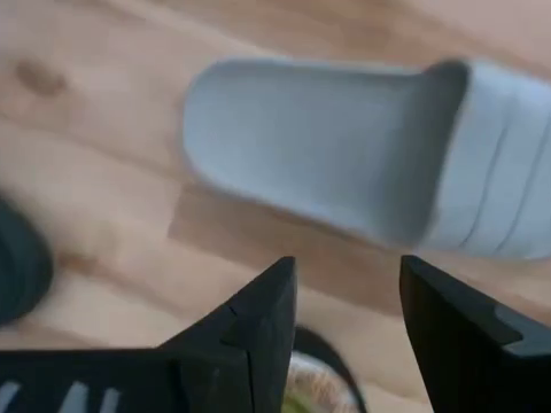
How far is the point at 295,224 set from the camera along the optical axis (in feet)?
0.789

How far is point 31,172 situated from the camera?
25.2 centimetres

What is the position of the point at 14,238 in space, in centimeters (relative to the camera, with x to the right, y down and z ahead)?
(-15.0, 1.8, 23.2)

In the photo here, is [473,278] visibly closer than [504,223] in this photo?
No

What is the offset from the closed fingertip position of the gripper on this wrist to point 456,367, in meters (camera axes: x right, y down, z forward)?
(0.012, 0.013, -0.038)

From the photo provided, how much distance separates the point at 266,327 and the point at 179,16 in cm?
21.3

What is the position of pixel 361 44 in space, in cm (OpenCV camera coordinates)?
(5.1, -9.6, 21.7)

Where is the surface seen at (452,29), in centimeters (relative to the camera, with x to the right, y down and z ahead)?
(10.5, -10.5, 20.9)

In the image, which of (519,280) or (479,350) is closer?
(479,350)

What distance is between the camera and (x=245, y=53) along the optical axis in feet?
0.739

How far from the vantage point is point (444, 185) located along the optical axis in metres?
0.163

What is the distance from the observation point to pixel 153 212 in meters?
0.249

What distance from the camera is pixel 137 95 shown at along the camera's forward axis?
0.236m

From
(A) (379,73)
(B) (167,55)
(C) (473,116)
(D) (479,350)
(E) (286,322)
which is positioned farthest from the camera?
(B) (167,55)

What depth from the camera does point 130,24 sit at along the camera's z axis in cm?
22.9

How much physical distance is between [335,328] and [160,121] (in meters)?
0.176

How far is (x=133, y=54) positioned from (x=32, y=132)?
81 millimetres

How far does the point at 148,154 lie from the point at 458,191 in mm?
182

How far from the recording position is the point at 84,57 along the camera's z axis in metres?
0.236

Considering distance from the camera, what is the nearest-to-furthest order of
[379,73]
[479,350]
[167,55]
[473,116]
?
1. [479,350]
2. [473,116]
3. [379,73]
4. [167,55]

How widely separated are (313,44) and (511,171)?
0.430 ft

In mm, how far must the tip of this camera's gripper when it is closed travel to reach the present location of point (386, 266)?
143

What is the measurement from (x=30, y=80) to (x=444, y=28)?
0.250 m

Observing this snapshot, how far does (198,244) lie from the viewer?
25.0cm

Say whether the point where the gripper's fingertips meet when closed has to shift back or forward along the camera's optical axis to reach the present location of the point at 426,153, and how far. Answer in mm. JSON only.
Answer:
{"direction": "forward", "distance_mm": 79}

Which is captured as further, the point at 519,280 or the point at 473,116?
the point at 519,280

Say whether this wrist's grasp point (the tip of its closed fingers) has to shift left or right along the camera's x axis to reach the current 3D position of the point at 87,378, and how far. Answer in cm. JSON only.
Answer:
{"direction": "left", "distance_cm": 4.1}
